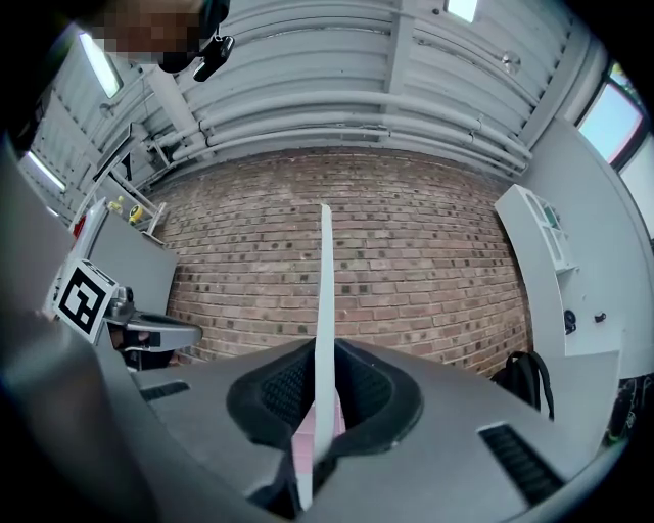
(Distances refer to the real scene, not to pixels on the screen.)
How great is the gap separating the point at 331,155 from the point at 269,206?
675 millimetres

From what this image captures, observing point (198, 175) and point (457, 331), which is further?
point (198, 175)

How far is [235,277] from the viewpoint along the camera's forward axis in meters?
0.737

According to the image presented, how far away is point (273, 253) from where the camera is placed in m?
0.781

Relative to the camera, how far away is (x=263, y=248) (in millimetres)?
795

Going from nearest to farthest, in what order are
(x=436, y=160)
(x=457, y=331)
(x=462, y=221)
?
1. (x=457, y=331)
2. (x=462, y=221)
3. (x=436, y=160)

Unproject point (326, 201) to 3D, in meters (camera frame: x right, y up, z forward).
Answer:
(-0.017, 0.368, 0.905)

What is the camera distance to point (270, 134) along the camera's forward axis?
0.977 metres

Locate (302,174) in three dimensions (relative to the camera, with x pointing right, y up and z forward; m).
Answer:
(-0.190, 0.633, 1.016)

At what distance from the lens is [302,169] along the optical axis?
3.413ft

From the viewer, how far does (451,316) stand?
0.638 metres

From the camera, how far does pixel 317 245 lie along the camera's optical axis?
0.793 metres

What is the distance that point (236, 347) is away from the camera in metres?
0.608

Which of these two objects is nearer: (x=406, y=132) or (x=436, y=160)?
(x=406, y=132)

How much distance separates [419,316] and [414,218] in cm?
57.0

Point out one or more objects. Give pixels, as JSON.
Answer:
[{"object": "thin white strip", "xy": [322, 337]}]

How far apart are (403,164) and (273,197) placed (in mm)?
1037

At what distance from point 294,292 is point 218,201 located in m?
0.920
